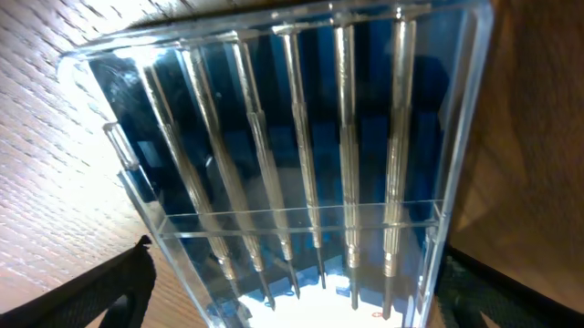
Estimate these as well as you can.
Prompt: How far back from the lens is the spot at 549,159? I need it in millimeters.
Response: 71 millimeters

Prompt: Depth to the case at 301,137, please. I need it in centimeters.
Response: 6.9 centimeters

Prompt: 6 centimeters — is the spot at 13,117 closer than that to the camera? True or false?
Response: false

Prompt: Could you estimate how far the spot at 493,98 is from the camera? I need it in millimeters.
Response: 64 millimeters

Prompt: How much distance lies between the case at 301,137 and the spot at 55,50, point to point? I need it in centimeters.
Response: 5.8 centimeters

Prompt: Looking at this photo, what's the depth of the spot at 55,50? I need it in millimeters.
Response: 65 millimeters

